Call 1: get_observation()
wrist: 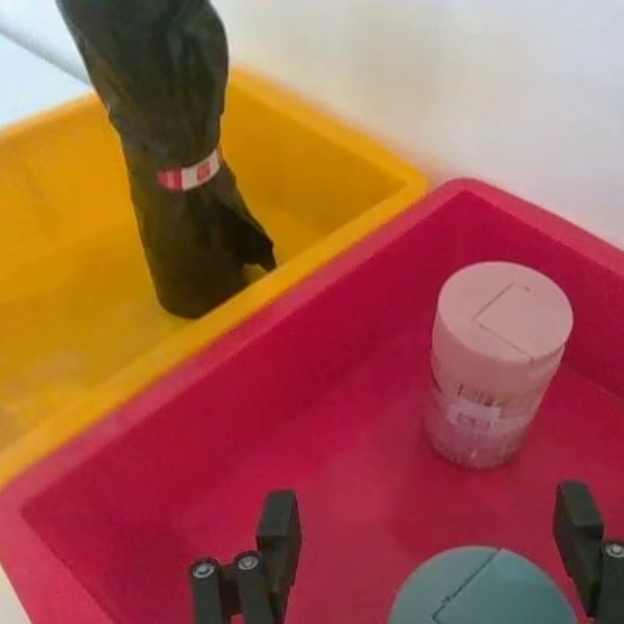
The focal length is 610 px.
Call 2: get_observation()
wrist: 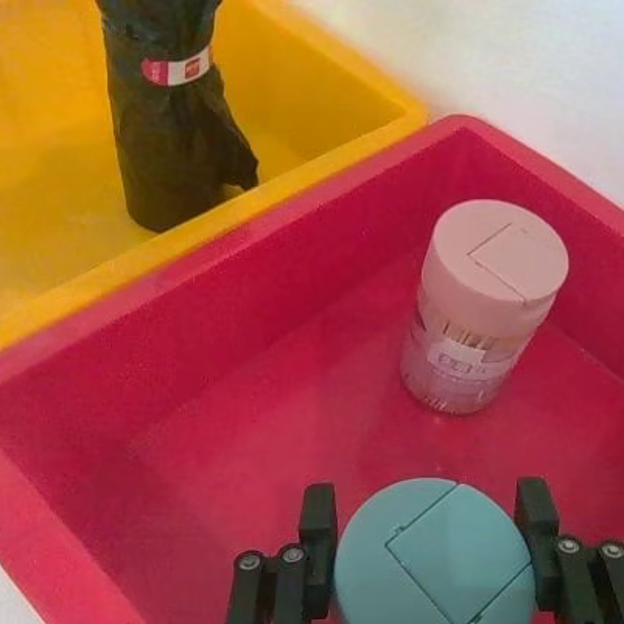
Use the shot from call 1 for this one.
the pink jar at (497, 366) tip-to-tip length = 0.089 m
